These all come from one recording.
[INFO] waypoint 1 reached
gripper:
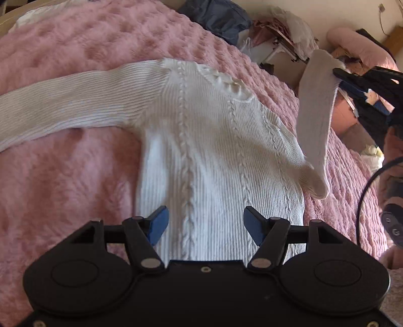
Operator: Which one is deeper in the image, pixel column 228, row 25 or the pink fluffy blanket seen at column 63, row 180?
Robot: pixel column 228, row 25
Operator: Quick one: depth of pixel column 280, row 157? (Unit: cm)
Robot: 36.8
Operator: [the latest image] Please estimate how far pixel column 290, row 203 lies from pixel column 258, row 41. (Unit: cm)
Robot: 155.5
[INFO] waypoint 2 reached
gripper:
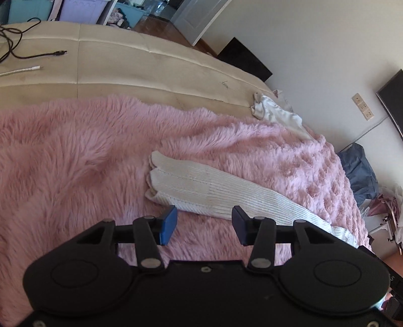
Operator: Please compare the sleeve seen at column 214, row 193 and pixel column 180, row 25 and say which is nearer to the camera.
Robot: sleeve seen at column 214, row 193
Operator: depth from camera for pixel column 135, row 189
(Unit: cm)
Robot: 16.0
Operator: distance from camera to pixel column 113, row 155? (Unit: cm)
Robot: 16.9
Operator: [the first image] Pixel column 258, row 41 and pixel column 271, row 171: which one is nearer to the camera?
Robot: pixel column 271, row 171
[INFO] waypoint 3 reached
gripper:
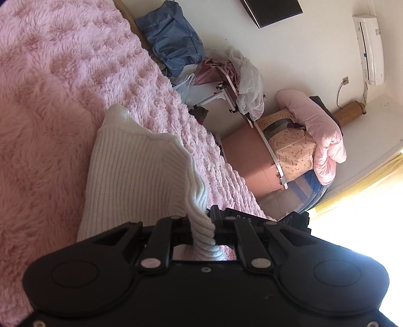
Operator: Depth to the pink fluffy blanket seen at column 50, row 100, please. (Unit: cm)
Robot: 15.1
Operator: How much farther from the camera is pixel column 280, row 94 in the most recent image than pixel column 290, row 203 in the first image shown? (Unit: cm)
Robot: 125.4
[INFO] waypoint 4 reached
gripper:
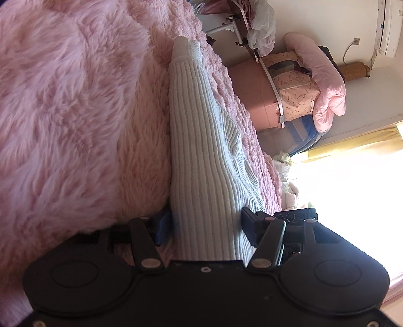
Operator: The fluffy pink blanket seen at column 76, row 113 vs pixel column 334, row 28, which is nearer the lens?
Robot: fluffy pink blanket seen at column 76, row 113
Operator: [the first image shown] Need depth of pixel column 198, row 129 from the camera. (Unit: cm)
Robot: 27.1
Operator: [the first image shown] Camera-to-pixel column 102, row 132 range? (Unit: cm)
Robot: 18.4
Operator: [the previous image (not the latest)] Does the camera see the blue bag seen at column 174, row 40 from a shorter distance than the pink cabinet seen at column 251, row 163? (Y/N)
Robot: Y.
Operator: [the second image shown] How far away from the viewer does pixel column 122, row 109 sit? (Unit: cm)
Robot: 20.8
